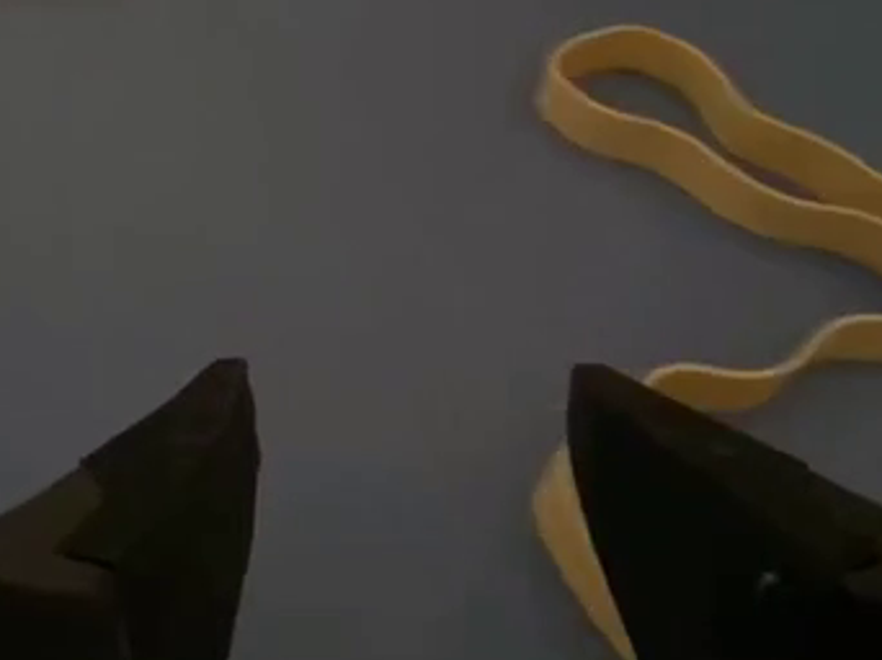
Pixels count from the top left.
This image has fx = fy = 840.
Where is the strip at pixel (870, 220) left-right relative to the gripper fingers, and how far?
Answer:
12.2 cm to the right
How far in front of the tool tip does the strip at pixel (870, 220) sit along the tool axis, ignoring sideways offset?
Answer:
roughly 10.5 cm
